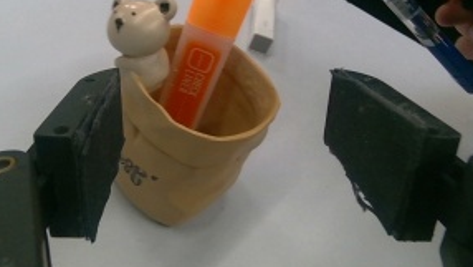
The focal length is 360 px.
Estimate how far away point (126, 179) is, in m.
0.182
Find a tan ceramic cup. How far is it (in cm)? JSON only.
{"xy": [194, 156], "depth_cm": 14.8}
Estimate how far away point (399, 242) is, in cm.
21.9
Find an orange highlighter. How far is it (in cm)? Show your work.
Position in the image: (210, 47)
Endpoints: (184, 29), (230, 47)
Size in the image = sqrt((230 - 184)^2 + (47 - 29)^2) = 49 px
Actual size: about 2.4 cm
Distance = focal length * actual size / size in the image = 360 * 2.4 / 49 = 17.6 cm
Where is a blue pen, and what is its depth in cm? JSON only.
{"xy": [417, 15], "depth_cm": 20.2}
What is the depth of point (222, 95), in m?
0.206
